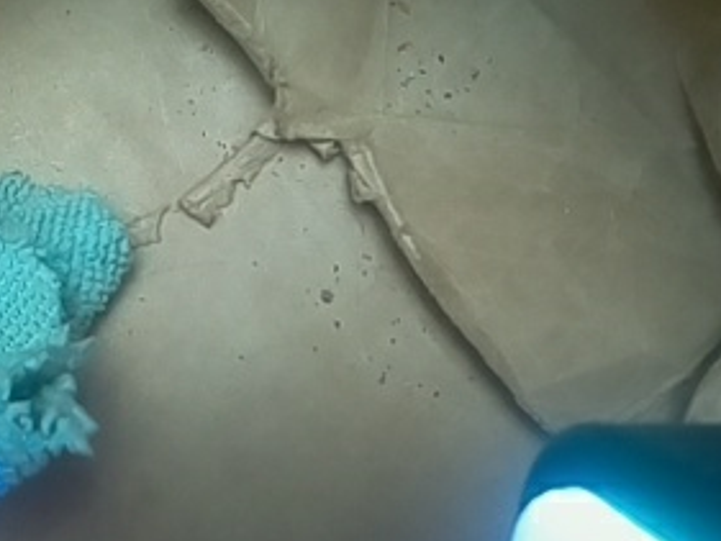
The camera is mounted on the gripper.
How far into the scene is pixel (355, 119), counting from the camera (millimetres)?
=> About 167 millimetres.
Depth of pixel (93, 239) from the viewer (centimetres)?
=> About 14.5 centimetres.
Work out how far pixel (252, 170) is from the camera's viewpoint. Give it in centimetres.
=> About 16.3 centimetres.
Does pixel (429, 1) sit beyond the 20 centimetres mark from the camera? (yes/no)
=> No.
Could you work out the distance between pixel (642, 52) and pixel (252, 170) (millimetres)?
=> About 80 millimetres.
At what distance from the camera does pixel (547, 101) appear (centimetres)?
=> About 17.6 centimetres.
